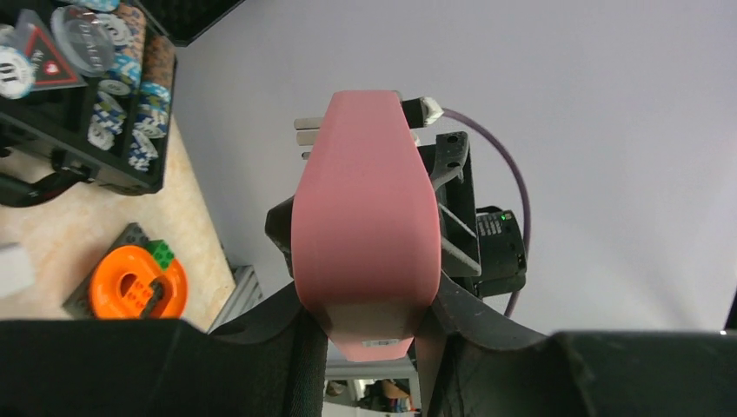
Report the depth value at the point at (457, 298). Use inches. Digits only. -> 3.7
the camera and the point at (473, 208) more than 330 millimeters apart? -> No.
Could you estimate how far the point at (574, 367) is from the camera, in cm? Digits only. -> 3.7
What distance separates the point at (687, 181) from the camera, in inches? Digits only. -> 24.7
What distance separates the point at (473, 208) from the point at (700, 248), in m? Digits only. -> 0.691
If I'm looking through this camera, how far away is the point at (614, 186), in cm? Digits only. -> 64.2
